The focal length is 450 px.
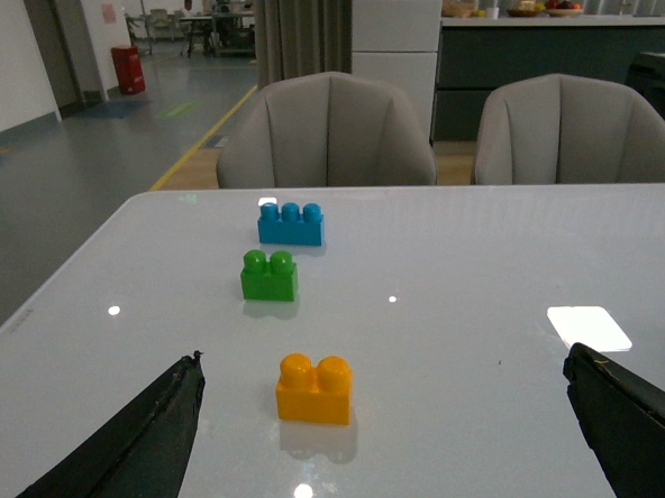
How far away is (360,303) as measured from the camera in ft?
1.811

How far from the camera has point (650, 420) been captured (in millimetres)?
75

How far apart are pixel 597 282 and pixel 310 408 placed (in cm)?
42.9

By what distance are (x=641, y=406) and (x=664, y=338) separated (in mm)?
517

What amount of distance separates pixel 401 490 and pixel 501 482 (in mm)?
79

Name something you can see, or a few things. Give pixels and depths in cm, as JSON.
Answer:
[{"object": "yellow block", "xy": [315, 388], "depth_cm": 37.5}]

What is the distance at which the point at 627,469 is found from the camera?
81mm

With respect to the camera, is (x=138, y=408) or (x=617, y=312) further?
(x=617, y=312)

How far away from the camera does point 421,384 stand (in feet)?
1.424

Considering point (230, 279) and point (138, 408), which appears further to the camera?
point (230, 279)

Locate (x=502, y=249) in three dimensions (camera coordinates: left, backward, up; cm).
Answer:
(-25.3, -66.6, -0.1)

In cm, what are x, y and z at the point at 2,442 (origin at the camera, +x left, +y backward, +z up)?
(29.1, -38.9, -17.1)

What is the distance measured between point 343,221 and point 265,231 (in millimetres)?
144

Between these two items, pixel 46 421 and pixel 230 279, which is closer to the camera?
pixel 46 421

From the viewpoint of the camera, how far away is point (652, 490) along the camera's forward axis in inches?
2.98

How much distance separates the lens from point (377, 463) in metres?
0.362

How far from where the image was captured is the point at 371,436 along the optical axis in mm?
383

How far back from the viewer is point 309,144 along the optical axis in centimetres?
107.0
